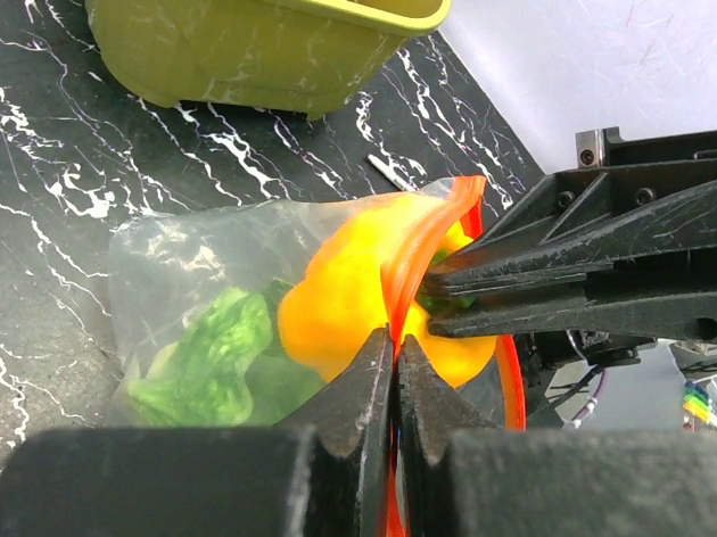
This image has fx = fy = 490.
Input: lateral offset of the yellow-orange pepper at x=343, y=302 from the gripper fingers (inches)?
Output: left: 0.7 inches
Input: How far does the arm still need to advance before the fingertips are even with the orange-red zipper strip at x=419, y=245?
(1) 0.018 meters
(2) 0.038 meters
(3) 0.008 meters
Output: (1)
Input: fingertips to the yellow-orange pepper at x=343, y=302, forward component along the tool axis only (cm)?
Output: 1.5 centimeters
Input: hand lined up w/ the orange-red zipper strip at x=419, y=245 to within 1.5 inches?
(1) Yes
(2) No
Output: (1)
